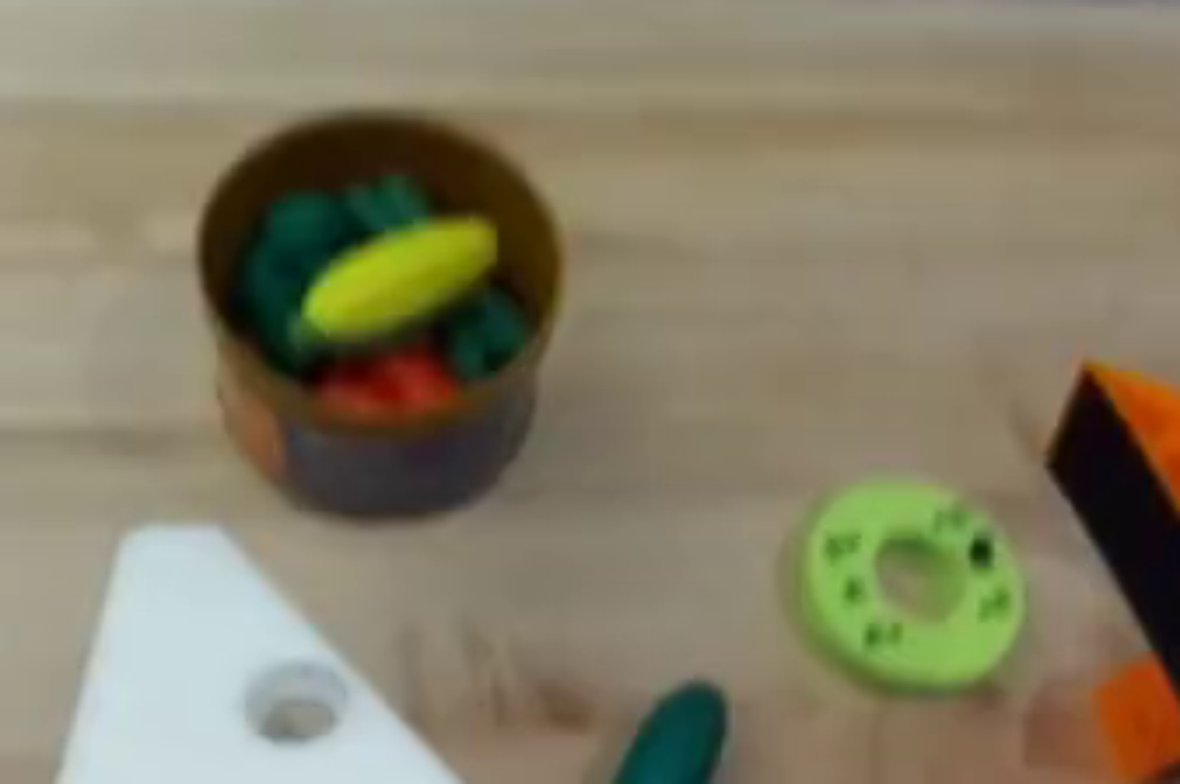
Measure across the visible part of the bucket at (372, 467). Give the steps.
Actual size: about 16.2 cm
Edges: (379, 117), (379, 516)
Size in the image = 516 - 117 = 399 px
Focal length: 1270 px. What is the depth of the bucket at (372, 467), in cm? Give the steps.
Distance from the camera = focal length * actual size / size in the image = 1270 * 16.2 / 399 = 51.6 cm
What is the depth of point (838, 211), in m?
0.705
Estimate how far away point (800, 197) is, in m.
0.707
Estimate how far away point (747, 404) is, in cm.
62.4
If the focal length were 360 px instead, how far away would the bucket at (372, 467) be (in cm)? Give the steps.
Distance from the camera = focal length * actual size / size in the image = 360 * 16.2 / 399 = 14.6 cm
